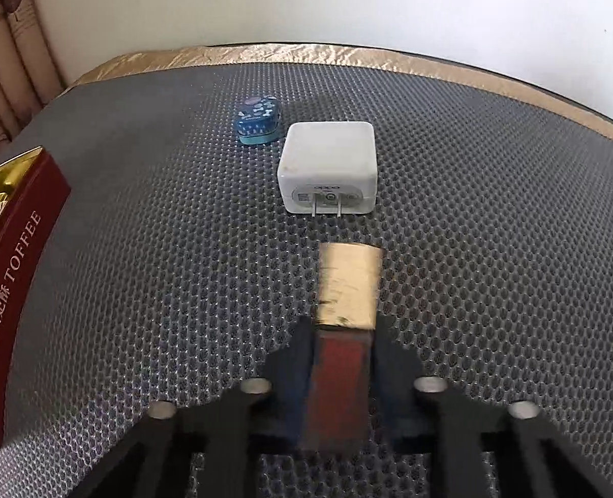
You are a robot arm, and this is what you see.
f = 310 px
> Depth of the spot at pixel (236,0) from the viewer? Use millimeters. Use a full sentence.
The spot at pixel (236,0) appears at a camera distance of 327 mm.
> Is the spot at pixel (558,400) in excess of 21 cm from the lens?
no
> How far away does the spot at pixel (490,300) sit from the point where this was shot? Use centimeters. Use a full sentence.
Measured from the camera, the spot at pixel (490,300) is 12.3 cm away.
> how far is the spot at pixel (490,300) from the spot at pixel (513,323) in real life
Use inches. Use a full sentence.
The direct distance between the spot at pixel (513,323) and the spot at pixel (490,300) works out to 0.6 in.
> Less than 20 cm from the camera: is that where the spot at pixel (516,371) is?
yes
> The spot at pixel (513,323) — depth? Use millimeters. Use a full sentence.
The spot at pixel (513,323) is at a depth of 114 mm.
